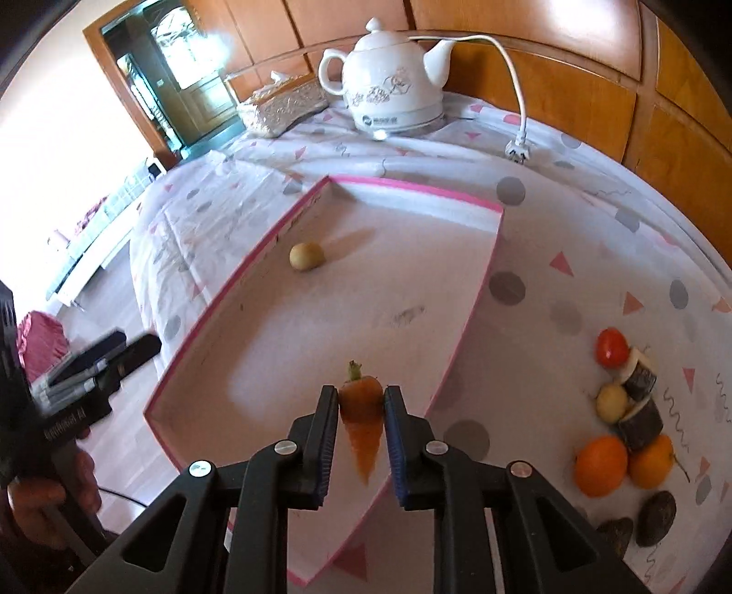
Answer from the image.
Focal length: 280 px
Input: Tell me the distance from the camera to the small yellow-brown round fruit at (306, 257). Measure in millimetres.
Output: 228 millimeters.
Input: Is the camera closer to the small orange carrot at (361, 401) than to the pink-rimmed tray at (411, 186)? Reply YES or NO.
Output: YES
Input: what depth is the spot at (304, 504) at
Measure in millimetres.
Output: Maybe 62 millimeters.
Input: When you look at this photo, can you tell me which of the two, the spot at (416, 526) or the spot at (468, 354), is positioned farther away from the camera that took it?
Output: The spot at (468, 354), I'd say.
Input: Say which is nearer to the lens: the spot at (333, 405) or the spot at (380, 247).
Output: Closer: the spot at (333, 405)
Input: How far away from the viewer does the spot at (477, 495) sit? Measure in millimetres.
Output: Roughly 55 millimeters.
